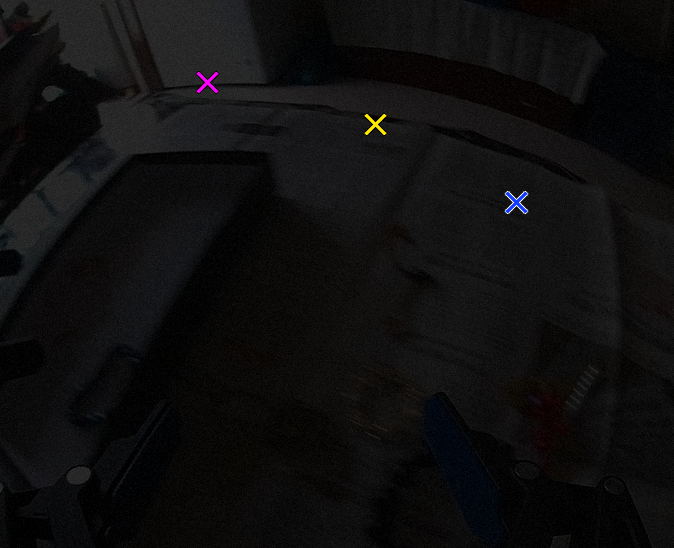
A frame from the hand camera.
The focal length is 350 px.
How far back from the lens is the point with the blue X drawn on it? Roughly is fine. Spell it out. Twenty-seven centimetres.
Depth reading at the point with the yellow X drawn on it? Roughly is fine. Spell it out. Thirty-six centimetres.
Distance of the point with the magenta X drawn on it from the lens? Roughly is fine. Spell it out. One hundred sixty-four centimetres.
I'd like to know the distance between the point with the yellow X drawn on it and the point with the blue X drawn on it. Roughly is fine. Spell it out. Seventeen centimetres.
